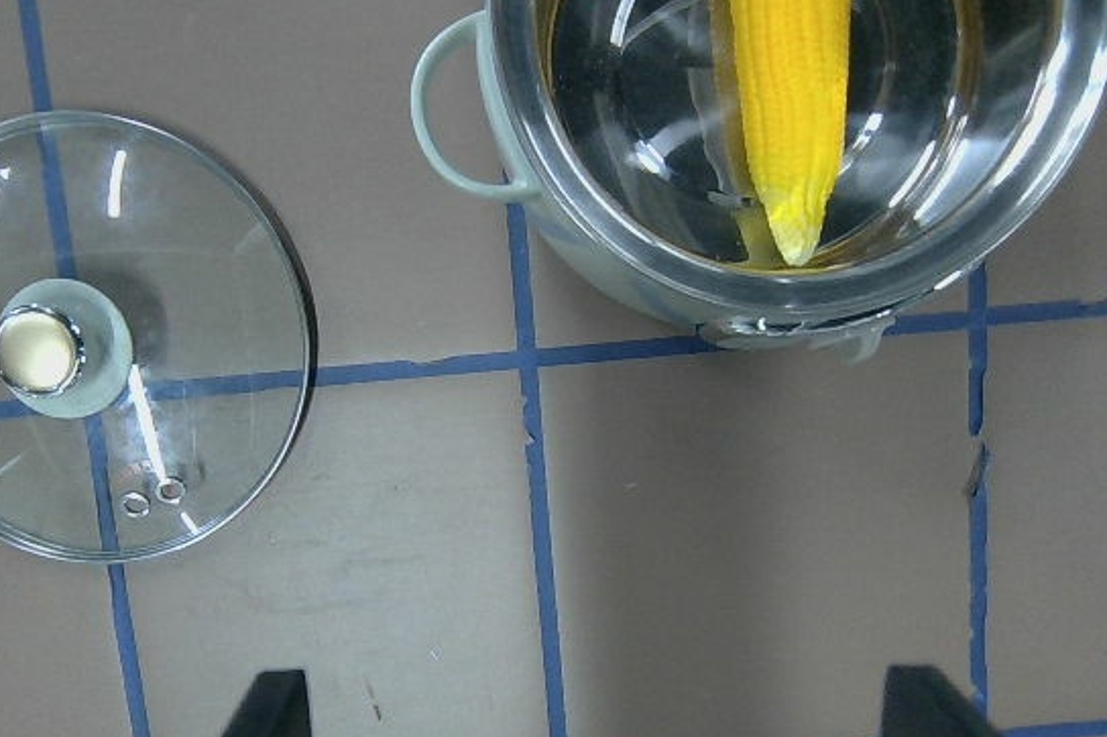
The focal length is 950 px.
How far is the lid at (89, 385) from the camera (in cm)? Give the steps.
Actual size: about 23.7 cm
Opposite edges: (89, 112), (89, 560)
Size in the image = 560 - 112 = 448 px
Distance = focal length * actual size / size in the image = 950 * 23.7 / 448 = 50.3 cm
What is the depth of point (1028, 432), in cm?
51.0
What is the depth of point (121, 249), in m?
0.498
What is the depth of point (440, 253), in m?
0.497
